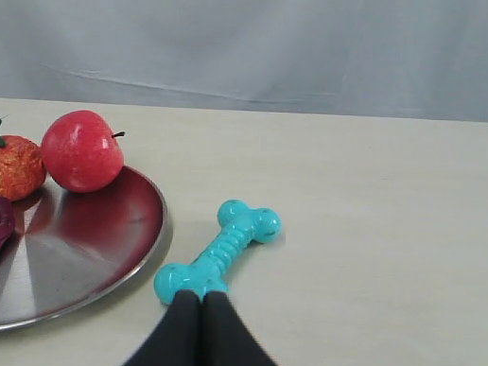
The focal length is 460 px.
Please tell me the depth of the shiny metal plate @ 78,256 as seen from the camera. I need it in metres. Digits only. 0.407
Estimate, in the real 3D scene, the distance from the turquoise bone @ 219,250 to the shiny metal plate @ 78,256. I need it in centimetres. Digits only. 12.5
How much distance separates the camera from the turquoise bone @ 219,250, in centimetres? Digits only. 37.6
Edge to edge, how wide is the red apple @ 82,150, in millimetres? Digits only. 80
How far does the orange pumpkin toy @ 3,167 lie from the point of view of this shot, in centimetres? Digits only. 45.5
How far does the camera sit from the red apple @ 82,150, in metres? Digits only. 0.452
